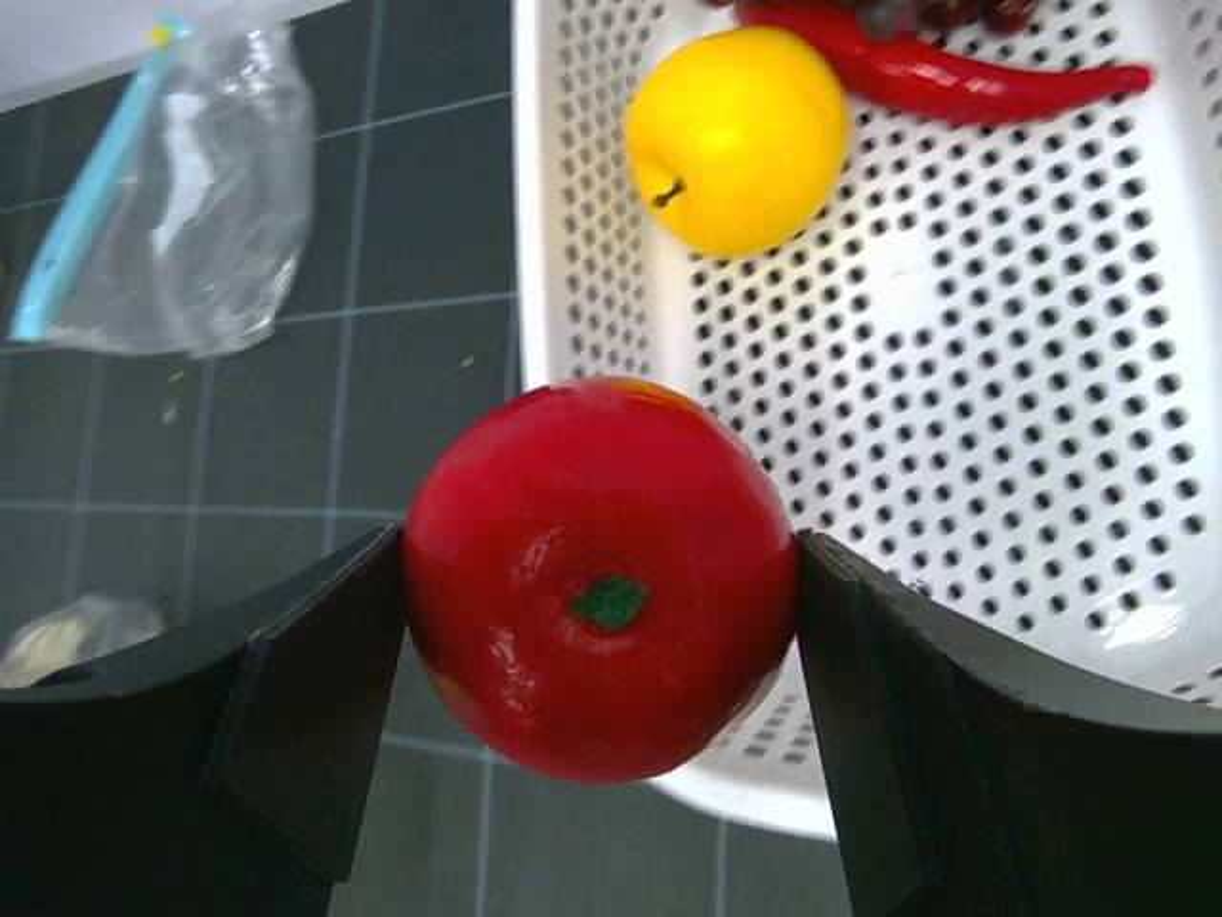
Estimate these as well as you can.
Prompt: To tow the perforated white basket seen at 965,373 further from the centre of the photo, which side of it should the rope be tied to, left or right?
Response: right

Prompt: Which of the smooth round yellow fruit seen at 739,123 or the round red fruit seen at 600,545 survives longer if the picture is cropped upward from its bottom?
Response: the smooth round yellow fruit

